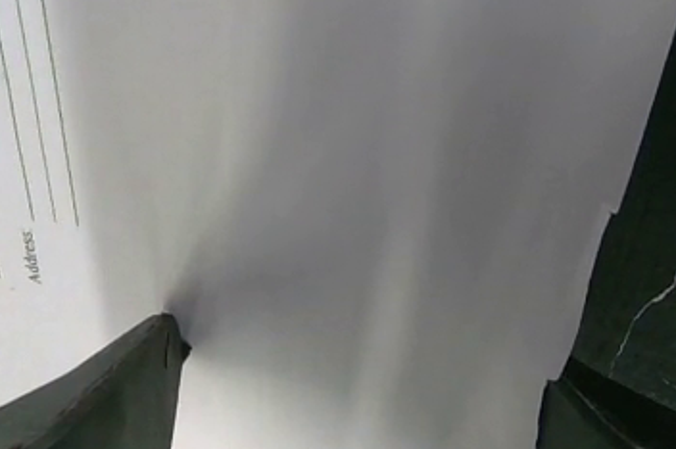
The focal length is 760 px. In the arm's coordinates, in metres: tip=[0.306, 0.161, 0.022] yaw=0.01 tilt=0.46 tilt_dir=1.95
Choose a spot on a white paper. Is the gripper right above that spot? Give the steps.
White paper: at (310, 37)
Where the gripper would land: (332, 304)
Error right in the picture ≈ -0.002 m
Error up in the picture ≈ 0.056 m
Picture right, in the arm's axes = (cos(yaw), sin(yaw)) = (cos(0.01), sin(0.01)) = (1.000, 0.010)
Picture up, in the arm's axes = (-sin(yaw), cos(yaw)) = (-0.010, 1.000)
Move = error right × picture right + error up × picture up = -0.002 × (1.000, 0.010) + 0.056 × (-0.010, 1.000) = (-0.003, 0.056) m
New position = tip + move = (0.306, 0.161) + (-0.003, 0.056) = (0.303, 0.217) m
Distance to move = √((-0.003)² + 0.056²) = 0.056 m
Lined up (within 0.02 m)? 0.056 ≥ 0.02, so no
